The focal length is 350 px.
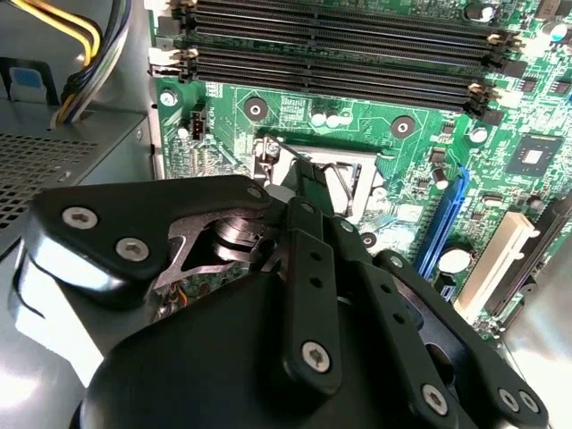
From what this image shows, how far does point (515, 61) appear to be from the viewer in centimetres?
14.1

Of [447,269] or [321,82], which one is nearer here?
[321,82]

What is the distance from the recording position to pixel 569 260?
0.224 m

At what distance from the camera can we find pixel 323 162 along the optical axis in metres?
0.188

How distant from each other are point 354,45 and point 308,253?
0.346 ft

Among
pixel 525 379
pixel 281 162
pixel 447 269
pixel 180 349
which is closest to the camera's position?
pixel 180 349

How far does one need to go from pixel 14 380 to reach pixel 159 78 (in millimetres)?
135

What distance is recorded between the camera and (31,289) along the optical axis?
0.242 ft

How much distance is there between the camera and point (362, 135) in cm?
18.4

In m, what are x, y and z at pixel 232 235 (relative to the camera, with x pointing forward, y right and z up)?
(0.113, -0.017, -0.007)

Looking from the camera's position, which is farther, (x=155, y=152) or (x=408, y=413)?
(x=155, y=152)

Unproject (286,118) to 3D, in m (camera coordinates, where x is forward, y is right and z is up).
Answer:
(0.180, 0.001, 0.048)

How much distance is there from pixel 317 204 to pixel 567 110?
5.49 inches

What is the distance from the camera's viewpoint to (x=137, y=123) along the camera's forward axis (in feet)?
0.595

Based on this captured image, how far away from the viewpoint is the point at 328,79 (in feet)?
0.536

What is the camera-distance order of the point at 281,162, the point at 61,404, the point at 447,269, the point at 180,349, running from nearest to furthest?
the point at 180,349, the point at 61,404, the point at 281,162, the point at 447,269

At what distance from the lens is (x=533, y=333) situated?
24.8 centimetres

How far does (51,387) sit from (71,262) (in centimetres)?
9.5

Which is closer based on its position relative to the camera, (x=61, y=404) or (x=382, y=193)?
(x=61, y=404)

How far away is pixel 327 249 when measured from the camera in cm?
10.1

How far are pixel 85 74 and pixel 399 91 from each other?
14.1 centimetres

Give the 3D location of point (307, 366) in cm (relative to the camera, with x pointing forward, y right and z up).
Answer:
(6.1, 0.4, -2.7)
